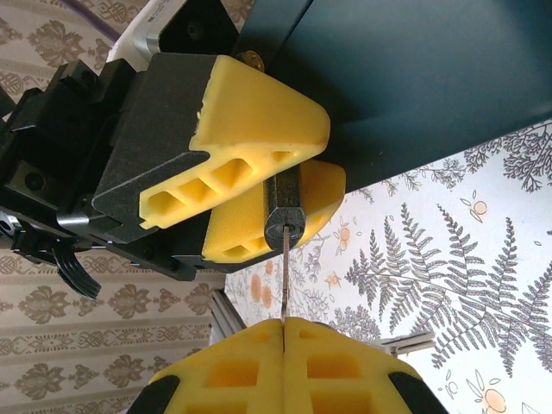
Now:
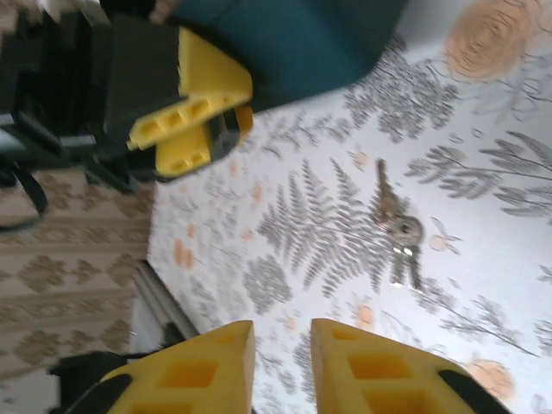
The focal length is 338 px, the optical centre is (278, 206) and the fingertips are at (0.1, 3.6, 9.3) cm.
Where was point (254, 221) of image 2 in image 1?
[341, 266]
